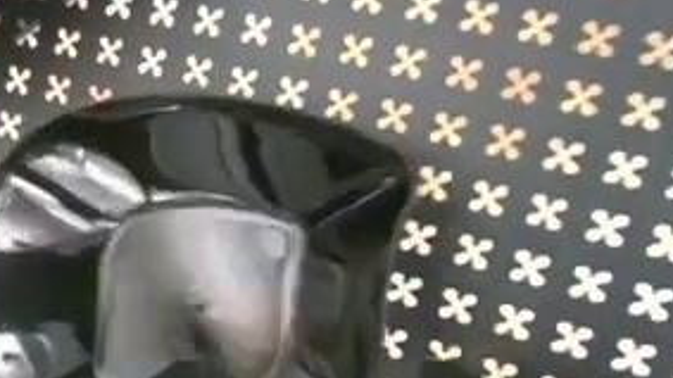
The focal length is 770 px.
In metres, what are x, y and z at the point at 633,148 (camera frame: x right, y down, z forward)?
(0.055, -0.007, 0.152)

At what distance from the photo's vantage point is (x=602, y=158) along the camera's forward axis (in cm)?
15.3

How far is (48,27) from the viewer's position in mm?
180

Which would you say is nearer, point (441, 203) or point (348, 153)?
point (348, 153)

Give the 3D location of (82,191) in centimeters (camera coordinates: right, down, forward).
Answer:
(-4.8, 0.0, 14.1)

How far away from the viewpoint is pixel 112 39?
176mm

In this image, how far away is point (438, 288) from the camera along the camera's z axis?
159 mm

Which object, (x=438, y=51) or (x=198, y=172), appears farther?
(x=438, y=51)

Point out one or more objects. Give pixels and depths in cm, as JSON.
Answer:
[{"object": "plate", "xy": [174, 305], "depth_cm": 13.6}, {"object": "rack", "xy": [614, 186], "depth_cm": 15.3}]

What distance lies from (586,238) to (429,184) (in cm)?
3.2

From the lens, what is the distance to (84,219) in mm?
141

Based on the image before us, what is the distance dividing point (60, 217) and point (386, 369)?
0.240ft

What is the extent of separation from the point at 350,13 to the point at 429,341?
70mm

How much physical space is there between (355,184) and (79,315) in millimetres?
59

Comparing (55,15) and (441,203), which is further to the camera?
(55,15)

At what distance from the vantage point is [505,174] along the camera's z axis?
0.157 metres

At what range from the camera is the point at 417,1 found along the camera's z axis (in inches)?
6.37

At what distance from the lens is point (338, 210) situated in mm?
135
